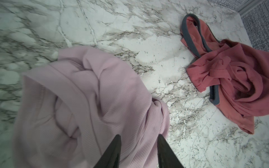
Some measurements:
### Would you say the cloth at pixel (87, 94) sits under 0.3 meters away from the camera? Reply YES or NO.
YES

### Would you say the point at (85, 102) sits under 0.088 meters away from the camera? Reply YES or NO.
NO

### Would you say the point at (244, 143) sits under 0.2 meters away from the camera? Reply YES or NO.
NO

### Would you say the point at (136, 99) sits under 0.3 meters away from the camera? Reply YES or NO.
YES

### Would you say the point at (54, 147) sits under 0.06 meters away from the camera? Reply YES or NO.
NO

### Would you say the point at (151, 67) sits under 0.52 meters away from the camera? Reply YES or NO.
YES

